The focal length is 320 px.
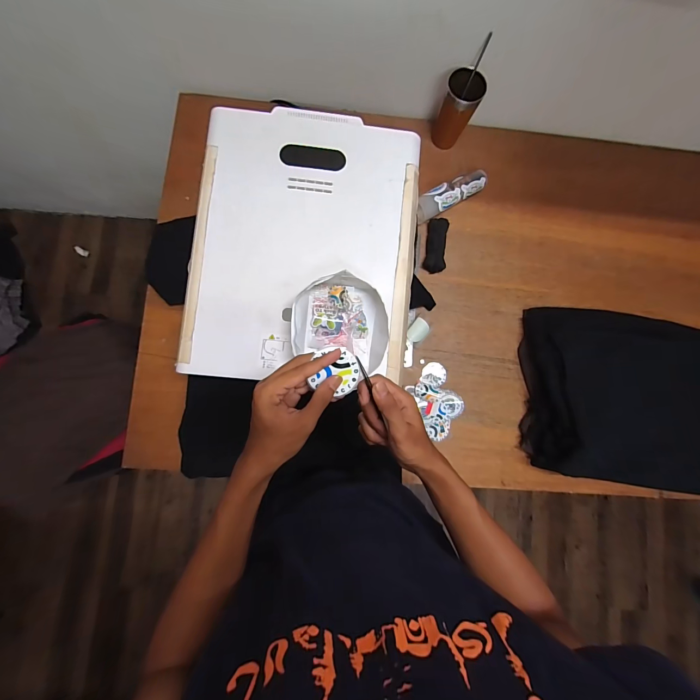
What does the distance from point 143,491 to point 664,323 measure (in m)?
1.90

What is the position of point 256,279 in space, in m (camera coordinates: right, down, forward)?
(-0.169, -0.128, 0.576)

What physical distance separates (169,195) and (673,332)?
1263 millimetres

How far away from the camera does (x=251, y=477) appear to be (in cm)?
34.0

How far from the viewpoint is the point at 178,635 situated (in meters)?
0.32

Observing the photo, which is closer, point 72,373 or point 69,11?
point 72,373

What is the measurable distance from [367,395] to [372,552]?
16.9cm

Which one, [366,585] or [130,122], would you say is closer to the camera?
[366,585]

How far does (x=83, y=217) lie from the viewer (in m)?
1.51

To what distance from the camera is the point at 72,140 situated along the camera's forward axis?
1420mm

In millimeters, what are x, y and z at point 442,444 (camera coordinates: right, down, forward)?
(212, 218, 729)

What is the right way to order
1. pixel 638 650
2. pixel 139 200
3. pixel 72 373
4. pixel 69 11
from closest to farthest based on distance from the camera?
pixel 638 650
pixel 72 373
pixel 69 11
pixel 139 200

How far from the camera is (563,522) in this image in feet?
4.97

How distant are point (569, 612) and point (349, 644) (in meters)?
1.87

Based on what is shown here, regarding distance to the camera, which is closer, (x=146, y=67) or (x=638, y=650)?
(x=638, y=650)

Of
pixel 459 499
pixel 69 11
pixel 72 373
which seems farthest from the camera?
pixel 69 11

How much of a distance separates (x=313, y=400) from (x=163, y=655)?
282 mm

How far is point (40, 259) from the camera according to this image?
4.935ft

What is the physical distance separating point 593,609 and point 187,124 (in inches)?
97.14

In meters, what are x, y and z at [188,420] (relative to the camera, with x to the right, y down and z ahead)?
(-0.333, 0.146, 0.656)

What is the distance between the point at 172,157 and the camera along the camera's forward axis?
2.475 ft

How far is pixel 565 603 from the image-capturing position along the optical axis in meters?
1.47

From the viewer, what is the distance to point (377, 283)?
1.940 ft
